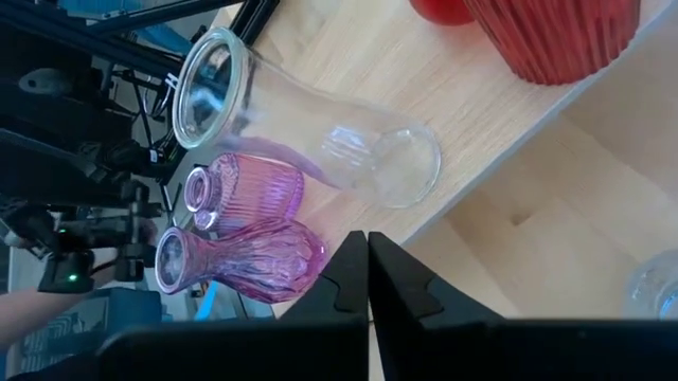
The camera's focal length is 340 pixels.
Query: Compare point <116, 164> with point <621, 221>: which one is closer to the camera? Answer in a sentence.
Result: I'd say point <621, 221>.
Query: Estimate depth: point <101, 123>. Tell me briefly.
Result: Somewhere near 2681 mm.
Query: What's the camera depth reading for point <214, 221>? Tell me briefly.
Result: About 243 mm.
